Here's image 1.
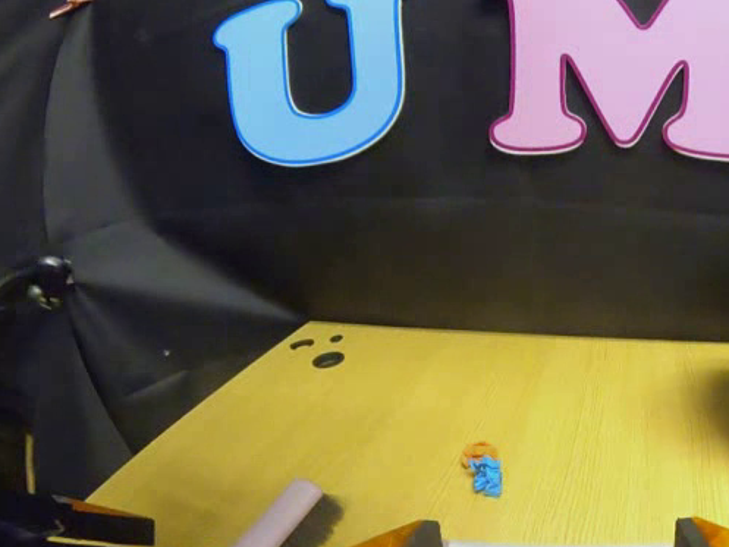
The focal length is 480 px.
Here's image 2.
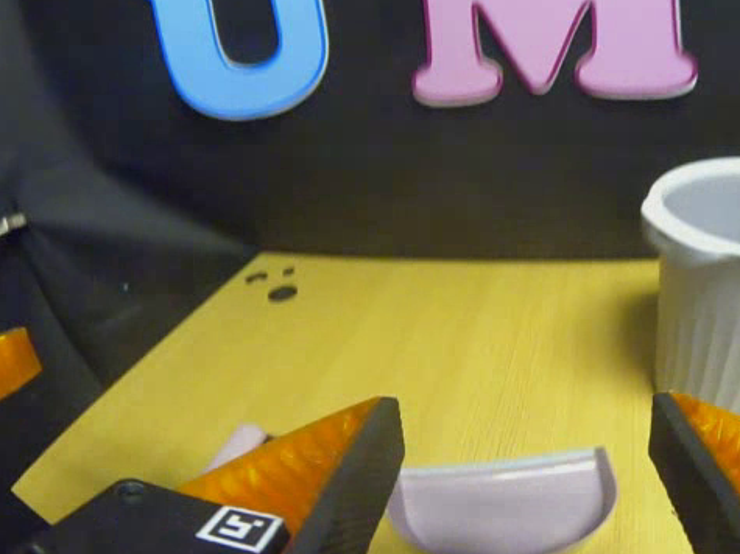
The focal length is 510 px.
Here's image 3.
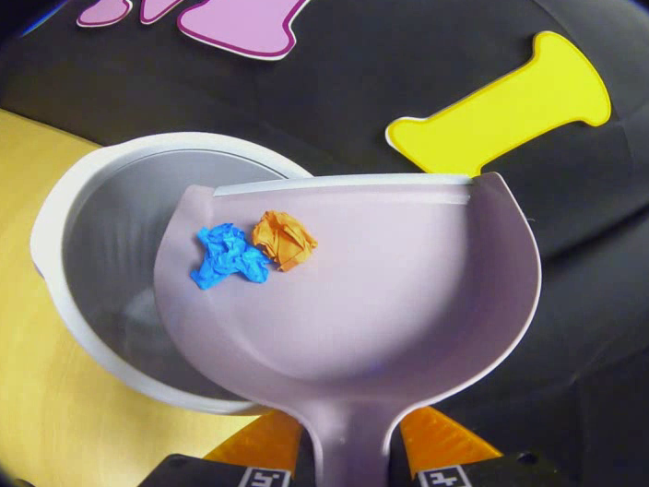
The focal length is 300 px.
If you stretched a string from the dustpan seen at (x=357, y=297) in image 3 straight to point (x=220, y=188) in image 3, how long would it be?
The 3D distance between the dustpan seen at (x=357, y=297) in image 3 and point (x=220, y=188) in image 3 comes to 121 mm.
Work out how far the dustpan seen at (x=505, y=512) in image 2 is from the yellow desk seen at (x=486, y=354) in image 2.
The vector from the dustpan seen at (x=505, y=512) in image 2 to the yellow desk seen at (x=486, y=354) in image 2 has a length of 253 mm.
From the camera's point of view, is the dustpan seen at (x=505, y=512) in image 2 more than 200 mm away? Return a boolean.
true
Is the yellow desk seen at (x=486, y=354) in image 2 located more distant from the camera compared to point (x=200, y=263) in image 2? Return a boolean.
false
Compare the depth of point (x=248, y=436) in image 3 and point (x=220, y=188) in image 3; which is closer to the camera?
Of point (x=248, y=436) in image 3 and point (x=220, y=188) in image 3, the one in front from the camera's view is point (x=248, y=436) in image 3.
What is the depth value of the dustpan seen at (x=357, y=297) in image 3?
The dustpan seen at (x=357, y=297) in image 3 has a depth from the camera of 156 mm.
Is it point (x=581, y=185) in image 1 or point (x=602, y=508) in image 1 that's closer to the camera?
Between point (x=581, y=185) in image 1 and point (x=602, y=508) in image 1, the one more in the foreground is point (x=602, y=508) in image 1.
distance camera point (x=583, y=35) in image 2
Seen from the camera, point (x=583, y=35) in image 2 lies at a depth of 491 mm.
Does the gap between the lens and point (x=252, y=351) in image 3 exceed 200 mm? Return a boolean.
false
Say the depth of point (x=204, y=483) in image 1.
The range from the camera to point (x=204, y=483) in image 1 is 486 mm.
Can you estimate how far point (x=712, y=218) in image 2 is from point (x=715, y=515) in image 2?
A straight line from point (x=715, y=515) in image 2 to point (x=712, y=218) in image 2 would be 451 mm long.
